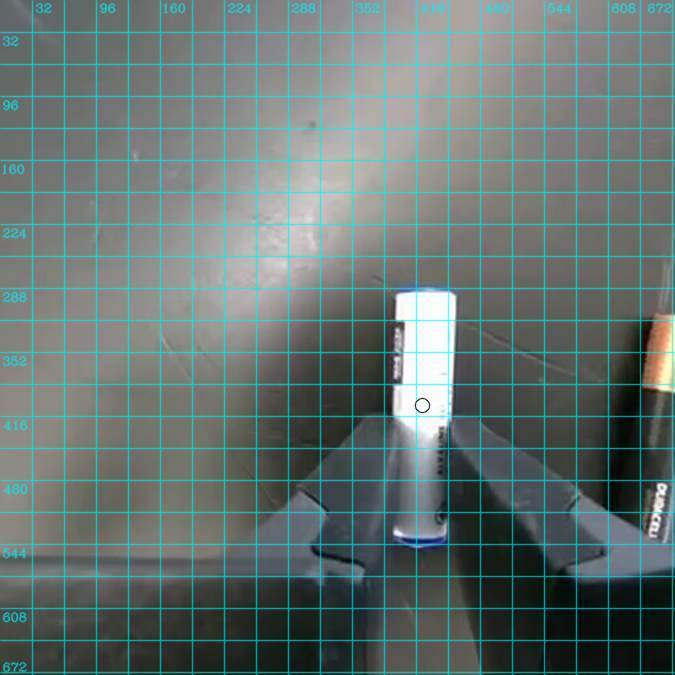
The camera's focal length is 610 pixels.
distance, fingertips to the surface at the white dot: 0.6 inches
